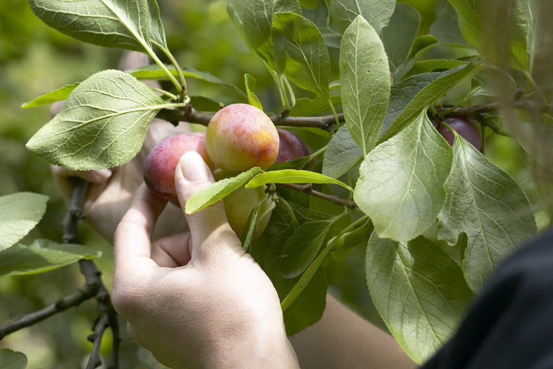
Q: The unripe green plum seen at x=241, y=139 is how far from the camera?
1. 597 mm
2. 410 mm
A: 2.
Q: If you stretched a string from the fruit cluster seen at x=228, y=157 straight to the unripe green plum seen at x=241, y=139, how long would it be, in millimetres? A rough figure will do.
A: 16 mm
Q: How far does the camera sit from the fruit cluster?
1. 2404 mm
2. 751 mm
3. 1343 mm
4. 419 mm
A: 4.
Q: The spot at x=284, y=3 is how far from the camera?
1. 45 mm
2. 205 mm
3. 437 mm
4. 96 mm
A: 3.
